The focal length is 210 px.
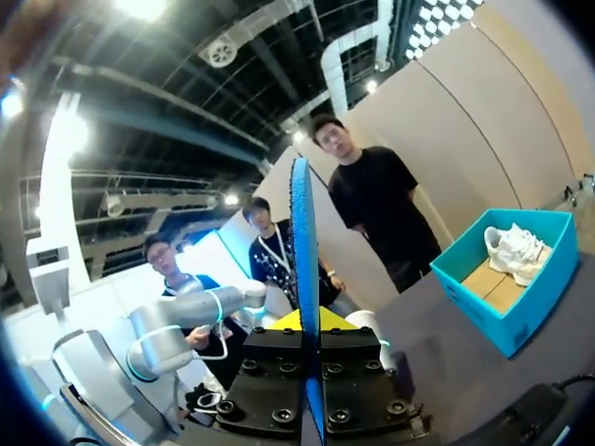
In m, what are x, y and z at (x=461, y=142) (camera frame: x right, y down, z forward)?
(1.337, -0.695, 1.212)

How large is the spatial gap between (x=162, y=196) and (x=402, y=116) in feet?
16.07

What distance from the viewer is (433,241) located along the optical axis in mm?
1043

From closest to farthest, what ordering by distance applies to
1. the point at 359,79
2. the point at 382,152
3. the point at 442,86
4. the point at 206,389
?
1. the point at 382,152
2. the point at 442,86
3. the point at 206,389
4. the point at 359,79

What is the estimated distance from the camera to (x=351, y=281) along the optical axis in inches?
68.82

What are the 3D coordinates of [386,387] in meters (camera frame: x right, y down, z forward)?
(0.030, 0.057, 0.050)

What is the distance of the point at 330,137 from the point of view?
102.0cm

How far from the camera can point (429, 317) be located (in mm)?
500

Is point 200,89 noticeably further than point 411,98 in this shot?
Yes

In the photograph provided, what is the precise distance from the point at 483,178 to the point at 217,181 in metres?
5.58

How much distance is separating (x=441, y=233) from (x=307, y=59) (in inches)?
165.87

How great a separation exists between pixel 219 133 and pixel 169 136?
1.18 metres

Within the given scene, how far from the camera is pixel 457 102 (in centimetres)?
112.3

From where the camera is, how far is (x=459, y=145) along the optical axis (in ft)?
4.05

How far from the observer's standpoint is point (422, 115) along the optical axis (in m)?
1.32

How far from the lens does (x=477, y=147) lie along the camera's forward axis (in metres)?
1.14

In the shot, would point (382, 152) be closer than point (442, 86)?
Yes

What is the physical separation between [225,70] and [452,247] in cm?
396.9

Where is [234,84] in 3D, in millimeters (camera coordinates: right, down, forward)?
(-1240, -2613, 3142)

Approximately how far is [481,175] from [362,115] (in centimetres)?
117.4

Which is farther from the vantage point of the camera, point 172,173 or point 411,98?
point 172,173

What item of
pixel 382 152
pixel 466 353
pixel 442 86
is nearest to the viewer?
pixel 466 353

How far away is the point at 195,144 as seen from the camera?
3.82 m
